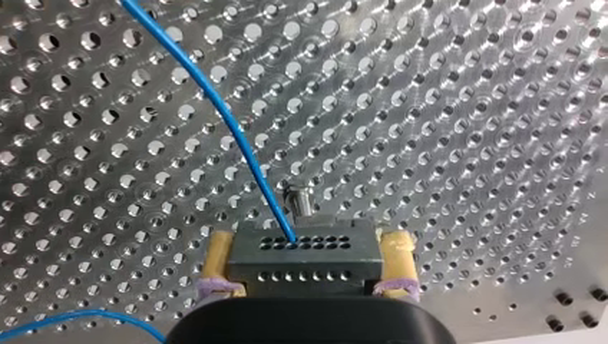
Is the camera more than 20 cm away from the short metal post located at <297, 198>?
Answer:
Yep
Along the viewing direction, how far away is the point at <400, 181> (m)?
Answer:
It's roughly 0.277 m from the lens.
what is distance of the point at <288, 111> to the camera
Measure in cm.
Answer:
24.5 cm, roughly.
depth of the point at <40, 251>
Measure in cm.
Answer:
Close to 27.2 cm.
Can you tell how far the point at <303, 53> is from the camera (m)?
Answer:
Maybe 0.231 m.
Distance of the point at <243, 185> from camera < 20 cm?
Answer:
Nope
